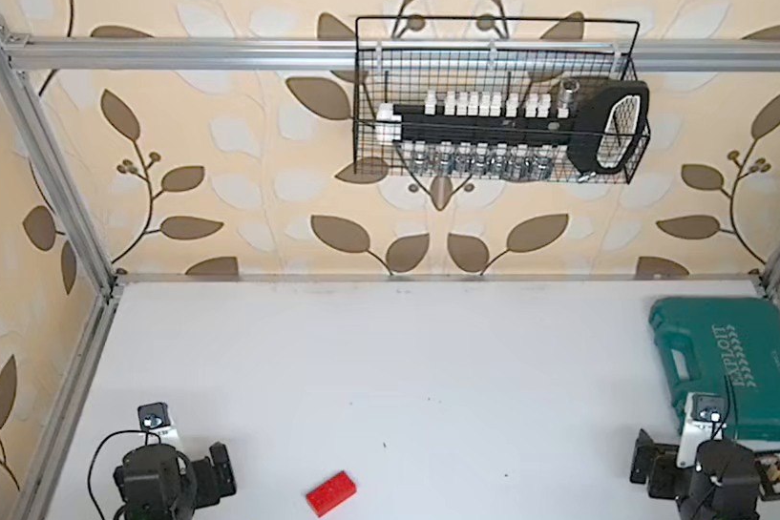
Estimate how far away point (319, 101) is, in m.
0.992
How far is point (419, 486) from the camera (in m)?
0.966
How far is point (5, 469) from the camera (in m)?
0.989
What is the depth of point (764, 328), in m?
1.090
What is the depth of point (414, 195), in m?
1.132
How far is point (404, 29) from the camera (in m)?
0.922
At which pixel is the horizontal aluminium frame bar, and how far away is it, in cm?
(6, 56), 93.4 cm
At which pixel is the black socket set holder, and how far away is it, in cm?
(595, 126), 84.9 cm
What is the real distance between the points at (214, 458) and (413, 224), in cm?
51.4
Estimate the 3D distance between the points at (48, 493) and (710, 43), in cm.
109.6
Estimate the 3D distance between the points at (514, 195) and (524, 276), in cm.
17.3
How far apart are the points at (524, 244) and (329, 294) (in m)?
0.345
